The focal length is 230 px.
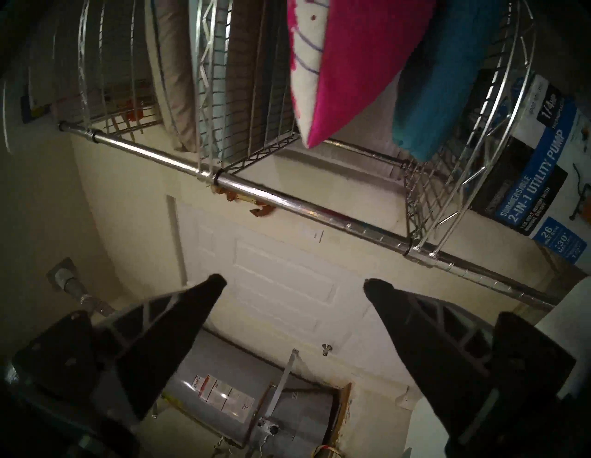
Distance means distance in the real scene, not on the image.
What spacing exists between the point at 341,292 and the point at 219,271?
80.3 cm

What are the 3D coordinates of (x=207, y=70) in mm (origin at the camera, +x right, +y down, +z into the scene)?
(-120, -219, 285)

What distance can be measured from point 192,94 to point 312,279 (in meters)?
0.978

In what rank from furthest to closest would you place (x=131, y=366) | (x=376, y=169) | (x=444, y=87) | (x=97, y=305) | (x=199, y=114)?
1. (x=97, y=305)
2. (x=376, y=169)
3. (x=199, y=114)
4. (x=444, y=87)
5. (x=131, y=366)

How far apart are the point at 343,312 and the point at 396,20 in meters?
1.235

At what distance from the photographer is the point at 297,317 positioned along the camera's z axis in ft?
4.582

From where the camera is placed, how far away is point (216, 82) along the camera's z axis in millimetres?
324

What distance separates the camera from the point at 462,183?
0.766ft

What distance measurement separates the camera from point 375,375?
1.390m

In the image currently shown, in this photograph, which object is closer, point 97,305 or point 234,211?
point 234,211

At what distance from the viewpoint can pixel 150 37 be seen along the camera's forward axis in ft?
1.028

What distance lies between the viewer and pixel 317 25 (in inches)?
6.72

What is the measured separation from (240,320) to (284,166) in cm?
126.0

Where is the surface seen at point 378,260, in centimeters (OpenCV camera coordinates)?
(36.1, 13.8, 93.6)

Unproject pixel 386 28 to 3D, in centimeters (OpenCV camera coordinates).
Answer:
(8.9, -19.0, 18.1)

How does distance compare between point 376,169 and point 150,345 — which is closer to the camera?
point 150,345

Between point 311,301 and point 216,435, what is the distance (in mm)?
1291

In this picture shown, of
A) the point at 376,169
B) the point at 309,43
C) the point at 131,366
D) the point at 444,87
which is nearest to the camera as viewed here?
the point at 131,366

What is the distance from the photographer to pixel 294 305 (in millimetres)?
1342

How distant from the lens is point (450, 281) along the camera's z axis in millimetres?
857

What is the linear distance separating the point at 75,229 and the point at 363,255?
2330 mm

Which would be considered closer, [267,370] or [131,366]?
[131,366]

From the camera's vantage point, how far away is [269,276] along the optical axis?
1286 mm
